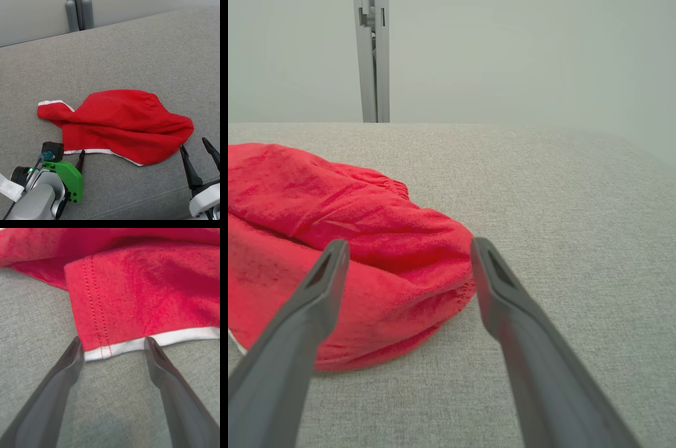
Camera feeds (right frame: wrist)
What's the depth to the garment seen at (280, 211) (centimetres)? approximately 18.3 centimetres
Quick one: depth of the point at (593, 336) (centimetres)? approximately 22.1 centimetres
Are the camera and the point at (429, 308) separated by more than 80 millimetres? yes
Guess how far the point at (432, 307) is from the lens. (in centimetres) approximately 17.8 centimetres
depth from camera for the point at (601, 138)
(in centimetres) approximately 51.2 centimetres
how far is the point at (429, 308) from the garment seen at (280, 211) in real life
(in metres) approximately 0.113 metres
